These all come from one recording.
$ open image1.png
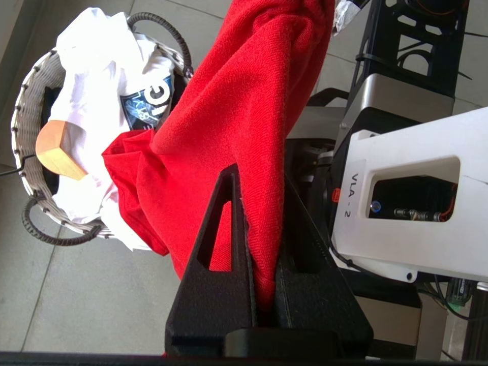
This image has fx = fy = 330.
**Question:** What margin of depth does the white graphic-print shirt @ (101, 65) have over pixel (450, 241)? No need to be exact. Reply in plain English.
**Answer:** by 292 millimetres

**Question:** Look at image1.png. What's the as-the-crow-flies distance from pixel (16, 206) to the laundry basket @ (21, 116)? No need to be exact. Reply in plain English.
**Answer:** Roughly 407 millimetres.

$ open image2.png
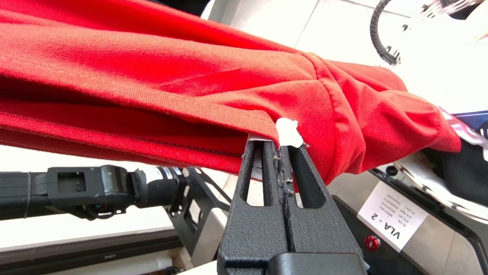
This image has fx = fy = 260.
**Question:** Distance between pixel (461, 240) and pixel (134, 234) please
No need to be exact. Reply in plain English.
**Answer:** Roughly 1200 millimetres in a straight line.

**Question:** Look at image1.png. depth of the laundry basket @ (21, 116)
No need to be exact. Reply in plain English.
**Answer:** 576 millimetres from the camera.

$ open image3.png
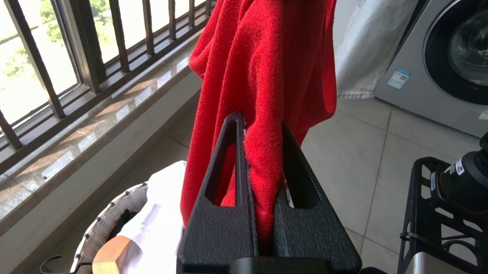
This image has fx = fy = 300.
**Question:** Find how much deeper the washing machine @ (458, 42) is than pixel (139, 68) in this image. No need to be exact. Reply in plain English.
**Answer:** 244 millimetres, approximately.

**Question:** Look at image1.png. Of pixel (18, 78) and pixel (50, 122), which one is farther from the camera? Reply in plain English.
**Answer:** Pixel (18, 78), it's more distant.

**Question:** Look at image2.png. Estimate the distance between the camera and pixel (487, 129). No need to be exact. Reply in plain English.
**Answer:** Its depth is about 346 millimetres.

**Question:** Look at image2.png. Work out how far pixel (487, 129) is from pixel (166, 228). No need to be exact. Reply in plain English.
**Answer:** Straight line: 1312 millimetres.

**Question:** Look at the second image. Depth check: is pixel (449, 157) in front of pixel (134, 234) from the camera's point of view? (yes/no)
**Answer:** Yes.

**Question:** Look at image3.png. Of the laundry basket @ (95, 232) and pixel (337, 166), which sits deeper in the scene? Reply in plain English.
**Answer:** I think pixel (337, 166).

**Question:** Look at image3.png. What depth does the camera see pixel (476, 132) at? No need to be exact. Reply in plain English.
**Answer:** Estimated at 1407 millimetres.

